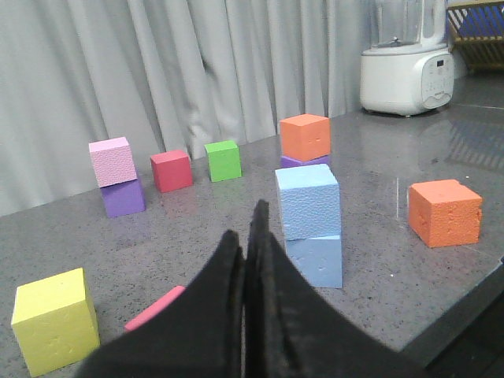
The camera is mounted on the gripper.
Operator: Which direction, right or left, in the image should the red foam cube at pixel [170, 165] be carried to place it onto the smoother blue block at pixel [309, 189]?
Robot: Right
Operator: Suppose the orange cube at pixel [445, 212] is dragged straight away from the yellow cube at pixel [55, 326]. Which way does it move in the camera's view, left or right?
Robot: Right
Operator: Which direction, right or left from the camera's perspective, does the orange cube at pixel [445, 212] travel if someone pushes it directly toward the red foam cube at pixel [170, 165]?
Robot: Left
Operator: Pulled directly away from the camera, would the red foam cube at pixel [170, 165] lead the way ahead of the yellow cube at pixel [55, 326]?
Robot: Yes
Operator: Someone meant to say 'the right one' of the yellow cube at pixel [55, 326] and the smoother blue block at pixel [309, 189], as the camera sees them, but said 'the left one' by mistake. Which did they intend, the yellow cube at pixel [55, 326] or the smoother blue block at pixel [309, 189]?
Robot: The smoother blue block
